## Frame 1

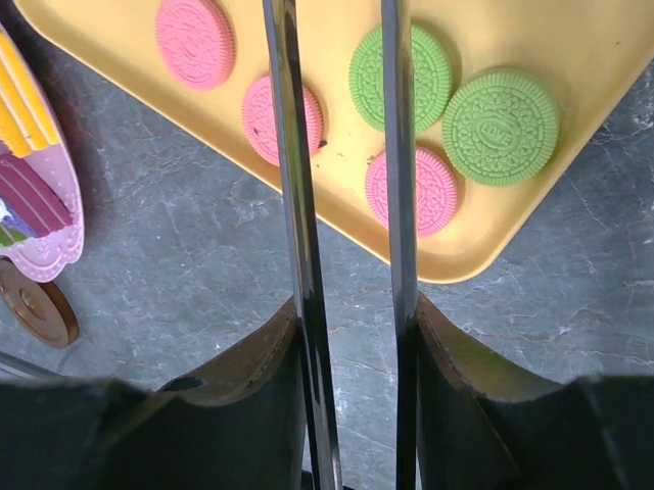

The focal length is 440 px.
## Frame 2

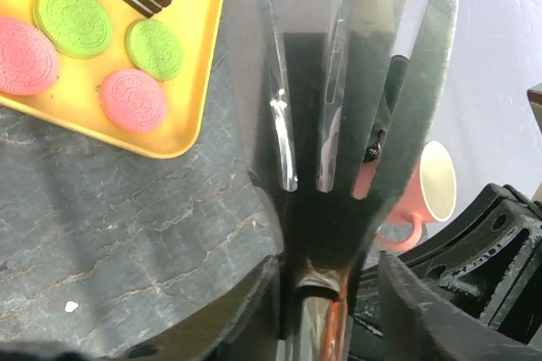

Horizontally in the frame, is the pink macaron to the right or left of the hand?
left
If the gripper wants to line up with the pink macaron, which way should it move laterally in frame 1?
right
